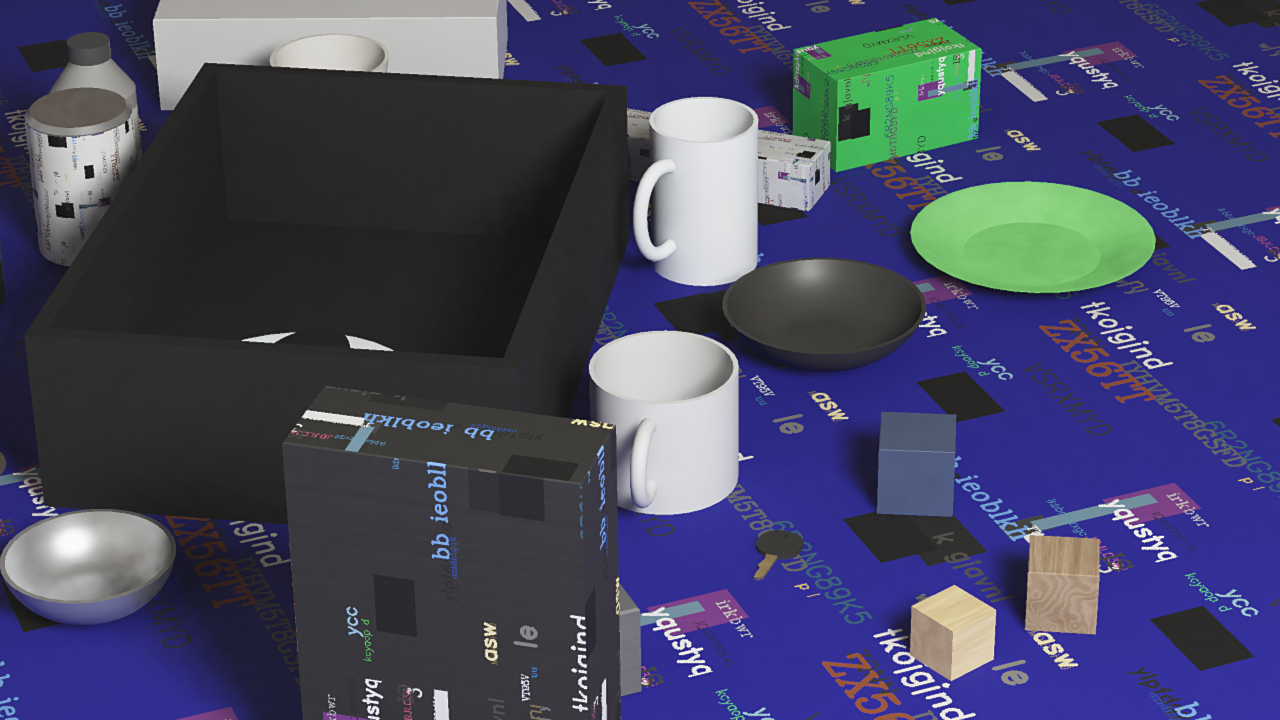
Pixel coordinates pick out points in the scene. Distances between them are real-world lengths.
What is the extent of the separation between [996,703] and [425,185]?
0.68m

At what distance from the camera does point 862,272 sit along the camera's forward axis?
7.263 ft

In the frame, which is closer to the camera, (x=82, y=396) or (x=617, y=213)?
(x=82, y=396)

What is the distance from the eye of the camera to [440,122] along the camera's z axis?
2.28 meters

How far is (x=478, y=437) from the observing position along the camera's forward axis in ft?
5.42

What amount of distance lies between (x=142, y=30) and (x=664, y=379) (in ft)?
2.56

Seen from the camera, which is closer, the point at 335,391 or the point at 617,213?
the point at 335,391

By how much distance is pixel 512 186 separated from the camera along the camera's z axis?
7.546 feet

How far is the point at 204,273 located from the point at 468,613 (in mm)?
670

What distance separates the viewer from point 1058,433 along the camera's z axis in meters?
2.08

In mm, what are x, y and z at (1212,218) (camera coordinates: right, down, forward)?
(408, -101, 2339)

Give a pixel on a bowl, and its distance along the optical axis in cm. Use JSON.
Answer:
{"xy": [824, 312], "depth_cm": 221.1}

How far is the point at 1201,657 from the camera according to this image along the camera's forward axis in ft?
6.10

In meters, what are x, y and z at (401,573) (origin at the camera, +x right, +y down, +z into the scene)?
(-0.121, 0.109, 1.671)

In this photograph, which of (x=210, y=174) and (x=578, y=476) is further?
(x=210, y=174)

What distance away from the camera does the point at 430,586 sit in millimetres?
1669

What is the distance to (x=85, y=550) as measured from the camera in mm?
1950

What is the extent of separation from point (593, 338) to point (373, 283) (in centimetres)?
17.3
